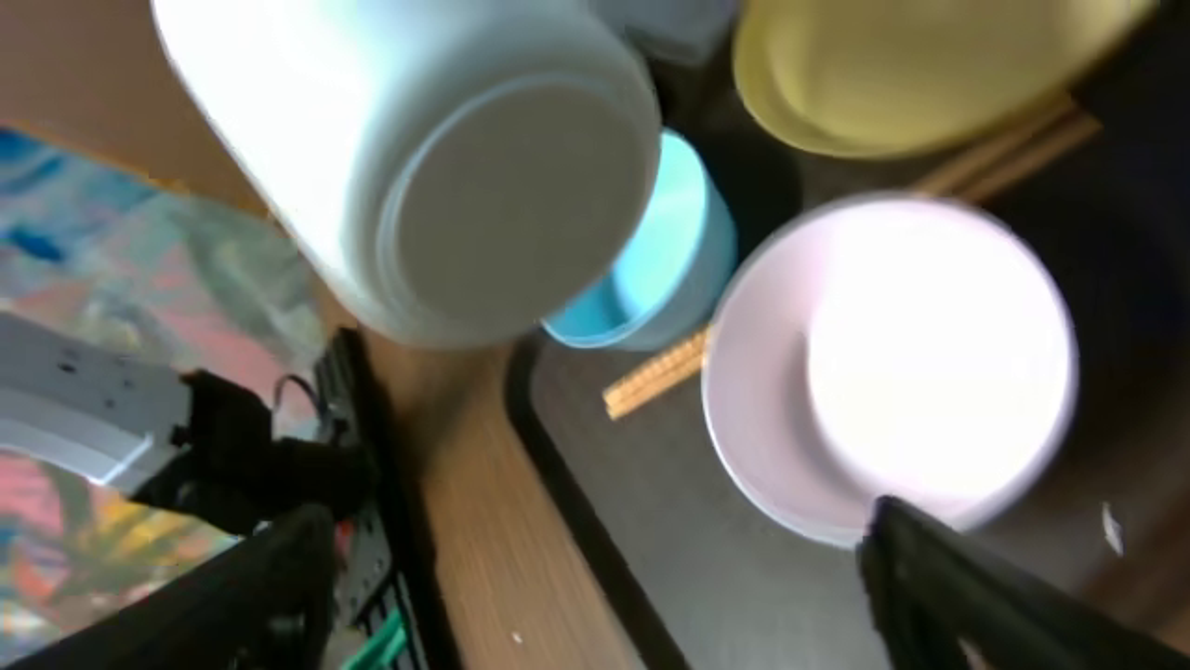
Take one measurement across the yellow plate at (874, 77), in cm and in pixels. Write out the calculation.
Actual span ≈ 14.7 cm
Edge pixels: (737, 79), (1075, 79)
Span in pixels = 1075 - 737 = 338 px
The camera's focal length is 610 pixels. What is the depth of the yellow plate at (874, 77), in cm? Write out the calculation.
Distance = focal length × actual span / span in pixels = 610 × 14.7 / 338 = 26.5 cm
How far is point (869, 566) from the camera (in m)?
0.095
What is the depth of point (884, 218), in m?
0.210
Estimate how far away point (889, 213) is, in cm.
20.9
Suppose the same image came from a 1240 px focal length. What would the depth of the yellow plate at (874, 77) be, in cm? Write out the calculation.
Distance = focal length × actual span / span in pixels = 1240 × 14.7 / 338 = 53.9 cm
